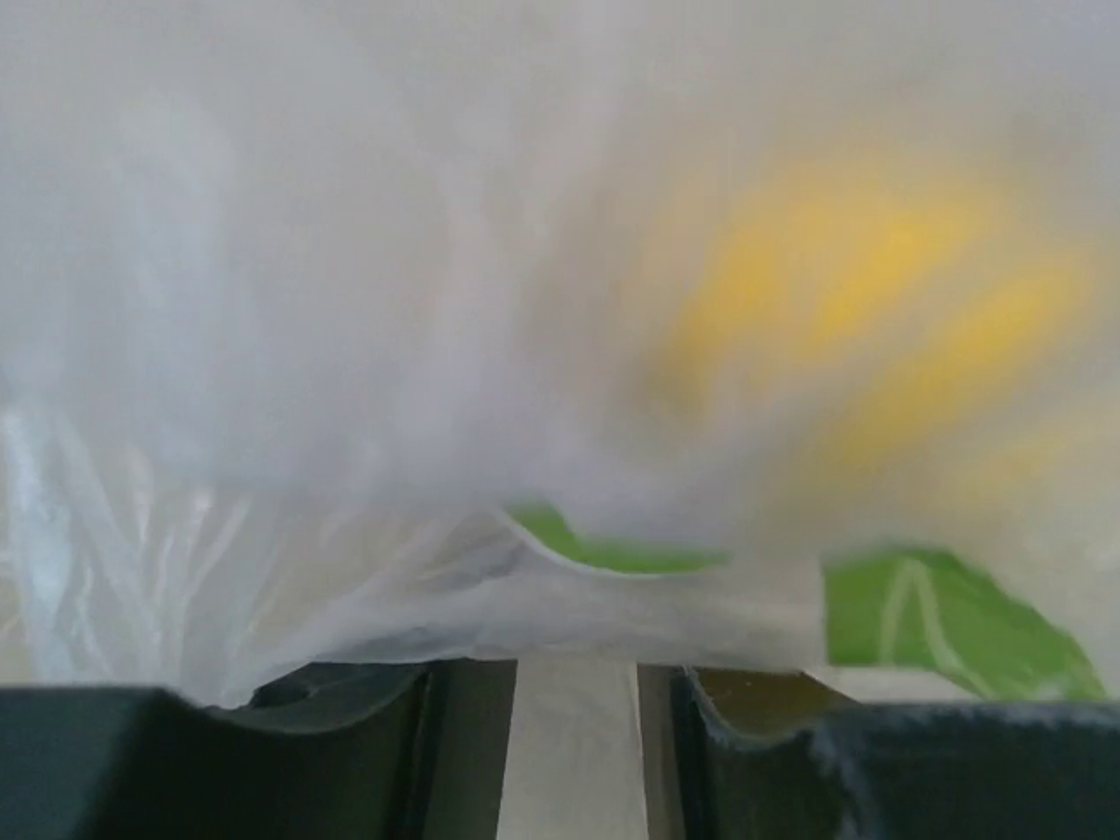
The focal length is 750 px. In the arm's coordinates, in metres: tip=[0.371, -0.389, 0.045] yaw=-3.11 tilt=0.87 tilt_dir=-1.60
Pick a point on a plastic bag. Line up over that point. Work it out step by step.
Plastic bag: at (742, 284)
Where the gripper would land: (573, 537)
Offset right in the picture ≈ 0.037 m
Offset up in the picture ≈ 0.057 m
Picture right, in the arm's axes = (cos(yaw), sin(yaw)) = (cos(-3.11), sin(-3.11)) = (-1.000, -0.032)
Picture up, in the arm's axes = (-sin(yaw), cos(yaw)) = (0.032, -1.000)
Move = offset right × picture right + offset up × picture up = 0.037 × (-1.000, -0.032) + 0.057 × (0.032, -1.000) = (-0.035, -0.058) m
Target = tip + move = (0.371, -0.389) + (-0.035, -0.058) = (0.336, -0.447) m
Length of the move = √((-0.035)² + (-0.058)²) = 0.068 m
Lined up before moving (within 0.02 m)? 0.068 ≥ 0.02, so no
